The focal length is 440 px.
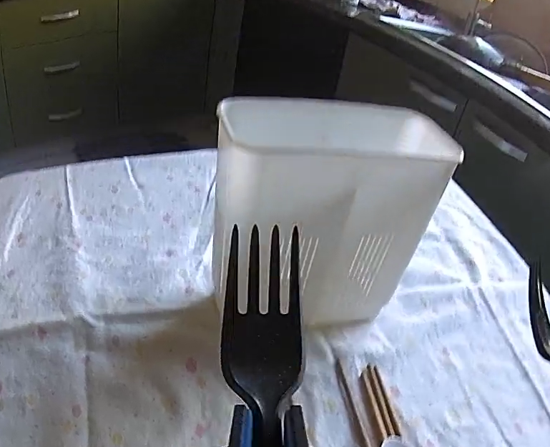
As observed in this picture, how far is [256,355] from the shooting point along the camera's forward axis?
0.126 metres

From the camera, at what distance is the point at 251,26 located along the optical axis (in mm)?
1471

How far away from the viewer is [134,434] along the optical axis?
0.241 meters

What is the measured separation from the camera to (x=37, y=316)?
0.299 m

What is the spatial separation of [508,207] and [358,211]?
0.622 meters

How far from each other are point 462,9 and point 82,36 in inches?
54.85

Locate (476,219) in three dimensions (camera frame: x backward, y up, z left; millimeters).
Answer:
(-502, 13, -246)

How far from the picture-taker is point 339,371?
0.301 meters

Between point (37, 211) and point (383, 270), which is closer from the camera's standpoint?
point (383, 270)

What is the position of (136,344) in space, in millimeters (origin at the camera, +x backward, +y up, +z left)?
(-294, -84, 99)

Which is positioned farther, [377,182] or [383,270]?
[383,270]

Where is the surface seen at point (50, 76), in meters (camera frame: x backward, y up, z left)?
(-1.551, 0.633, 0.882)

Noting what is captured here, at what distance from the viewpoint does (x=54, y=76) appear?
5.132 ft

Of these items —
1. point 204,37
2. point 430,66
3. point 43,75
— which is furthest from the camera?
point 204,37

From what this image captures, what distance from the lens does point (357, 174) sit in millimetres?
239

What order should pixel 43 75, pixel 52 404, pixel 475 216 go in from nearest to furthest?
pixel 52 404 → pixel 475 216 → pixel 43 75

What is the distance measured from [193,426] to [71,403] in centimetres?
8.4

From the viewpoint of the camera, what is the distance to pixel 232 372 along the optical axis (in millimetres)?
123

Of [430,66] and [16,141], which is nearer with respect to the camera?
[430,66]

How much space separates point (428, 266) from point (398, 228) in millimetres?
157

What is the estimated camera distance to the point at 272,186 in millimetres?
231

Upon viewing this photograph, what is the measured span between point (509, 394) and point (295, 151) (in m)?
0.266

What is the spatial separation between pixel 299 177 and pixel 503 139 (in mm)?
649
